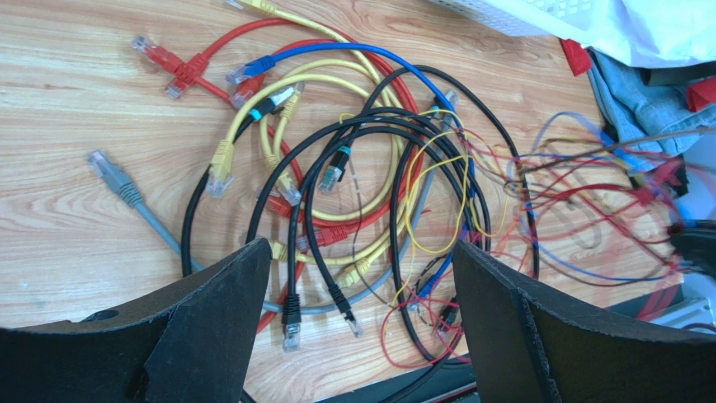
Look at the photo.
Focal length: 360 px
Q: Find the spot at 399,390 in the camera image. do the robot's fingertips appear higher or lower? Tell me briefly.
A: The robot's fingertips are higher in the camera image.
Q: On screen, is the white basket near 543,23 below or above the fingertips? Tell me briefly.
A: In the photo, the white basket near 543,23 is above the fingertips.
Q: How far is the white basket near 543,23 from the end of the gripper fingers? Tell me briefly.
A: approx 35.7 centimeters
